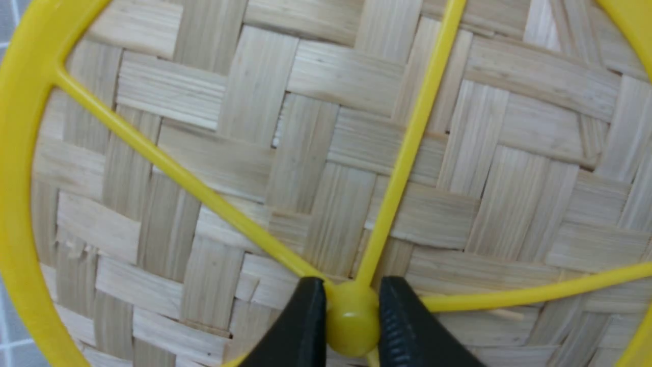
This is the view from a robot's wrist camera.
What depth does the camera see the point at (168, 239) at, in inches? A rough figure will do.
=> Looks like 5in.
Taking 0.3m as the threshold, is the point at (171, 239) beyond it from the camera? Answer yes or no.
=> no
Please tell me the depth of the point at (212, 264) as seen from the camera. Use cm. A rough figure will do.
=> Its depth is about 13cm.
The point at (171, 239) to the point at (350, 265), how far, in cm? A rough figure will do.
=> About 5cm apart.
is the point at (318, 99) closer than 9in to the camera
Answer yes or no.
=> yes
